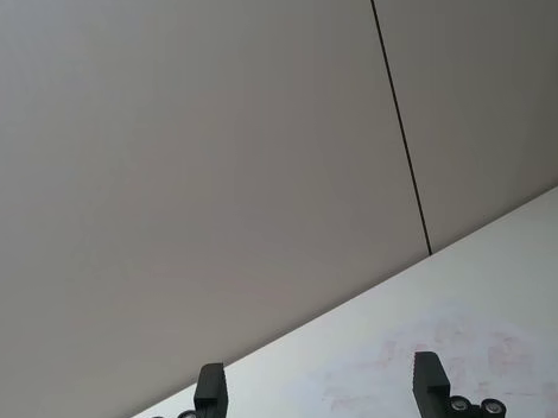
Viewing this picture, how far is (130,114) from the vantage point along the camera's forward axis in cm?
43.6

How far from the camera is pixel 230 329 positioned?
0.50 meters

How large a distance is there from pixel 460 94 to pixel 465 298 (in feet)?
0.90

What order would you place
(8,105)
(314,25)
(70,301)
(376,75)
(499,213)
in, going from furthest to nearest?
(499,213)
(376,75)
(314,25)
(70,301)
(8,105)

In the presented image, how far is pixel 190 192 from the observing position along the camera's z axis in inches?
18.46

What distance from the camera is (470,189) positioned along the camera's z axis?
2.072ft

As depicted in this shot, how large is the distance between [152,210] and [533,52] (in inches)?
22.30

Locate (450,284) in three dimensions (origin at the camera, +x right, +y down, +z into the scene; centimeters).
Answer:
(19.5, 8.6, 52.3)

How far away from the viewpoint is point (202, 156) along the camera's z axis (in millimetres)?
469

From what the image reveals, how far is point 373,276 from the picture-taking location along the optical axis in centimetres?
57.8

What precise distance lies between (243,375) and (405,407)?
6.76 inches

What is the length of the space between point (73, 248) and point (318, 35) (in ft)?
1.09

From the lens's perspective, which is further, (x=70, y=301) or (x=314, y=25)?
(x=314, y=25)

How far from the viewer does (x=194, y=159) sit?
0.47 metres

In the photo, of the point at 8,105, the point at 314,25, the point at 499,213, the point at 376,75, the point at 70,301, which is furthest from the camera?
the point at 499,213

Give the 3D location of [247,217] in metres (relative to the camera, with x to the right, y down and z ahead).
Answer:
(-0.033, 0.010, 0.498)

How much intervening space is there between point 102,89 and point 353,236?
0.31m

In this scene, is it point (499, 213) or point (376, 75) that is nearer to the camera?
point (376, 75)

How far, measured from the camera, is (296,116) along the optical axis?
1.667ft

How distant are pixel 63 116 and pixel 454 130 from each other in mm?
460

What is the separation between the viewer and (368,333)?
0.48 m

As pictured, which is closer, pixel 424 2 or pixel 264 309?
pixel 264 309

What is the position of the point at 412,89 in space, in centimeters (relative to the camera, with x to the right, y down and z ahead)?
(16.4, -14.6, 57.0)
